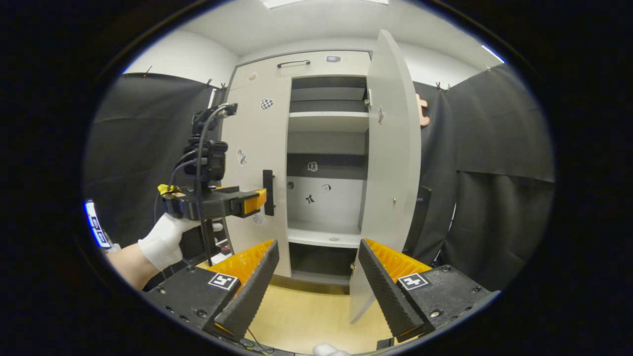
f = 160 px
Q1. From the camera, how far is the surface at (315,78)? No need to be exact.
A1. 0.41 meters

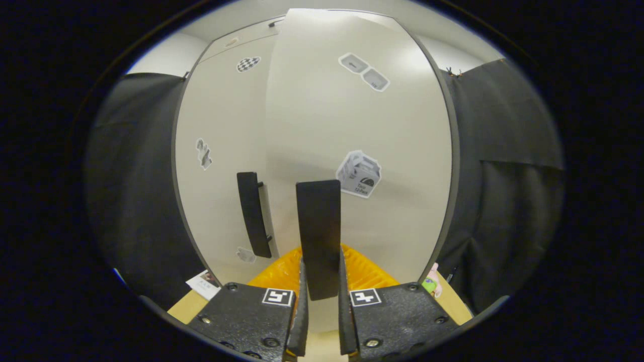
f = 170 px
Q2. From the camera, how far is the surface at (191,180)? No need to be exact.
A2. 0.23 meters

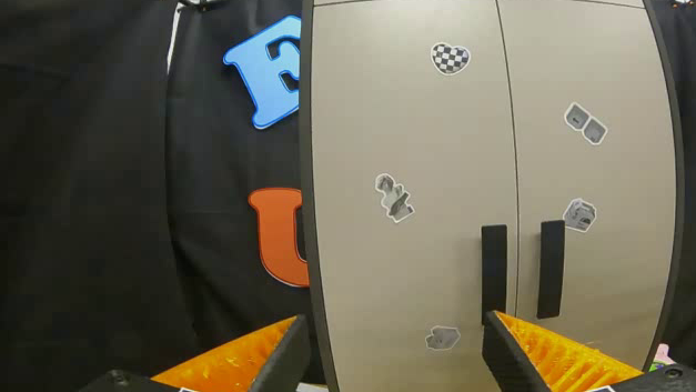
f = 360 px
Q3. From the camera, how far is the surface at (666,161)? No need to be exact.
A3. 0.32 meters

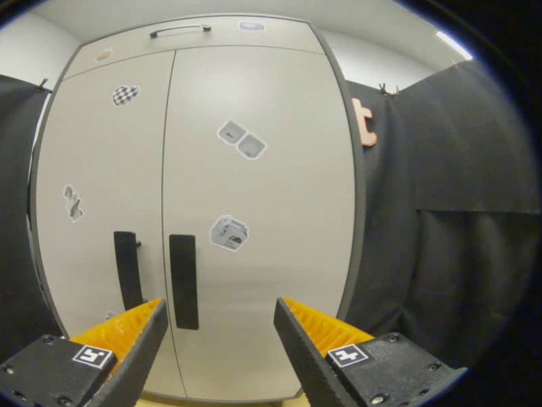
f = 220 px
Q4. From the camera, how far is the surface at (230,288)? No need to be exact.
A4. 0.25 meters

